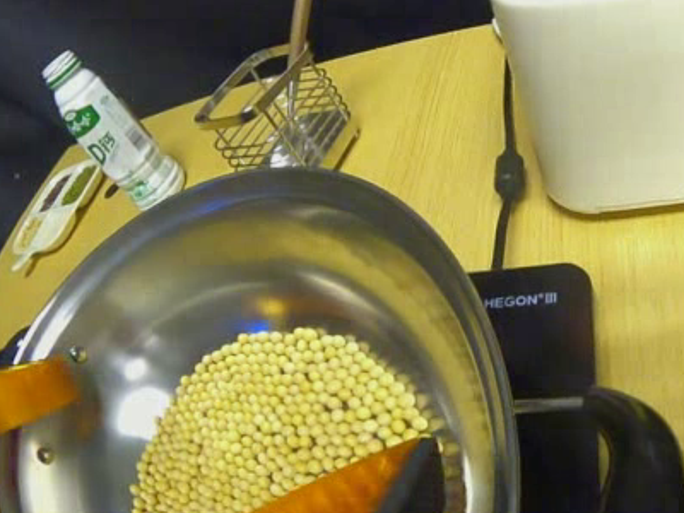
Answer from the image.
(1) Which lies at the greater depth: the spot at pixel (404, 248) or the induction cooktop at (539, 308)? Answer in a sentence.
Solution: The induction cooktop at (539, 308) is further.
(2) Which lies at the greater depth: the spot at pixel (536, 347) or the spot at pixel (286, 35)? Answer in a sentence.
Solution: The spot at pixel (286, 35) is further.
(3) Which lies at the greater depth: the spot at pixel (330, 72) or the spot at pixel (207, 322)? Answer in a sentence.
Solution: The spot at pixel (330, 72) is further.
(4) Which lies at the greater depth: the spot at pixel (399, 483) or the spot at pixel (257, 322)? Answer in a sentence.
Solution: The spot at pixel (257, 322) is further.
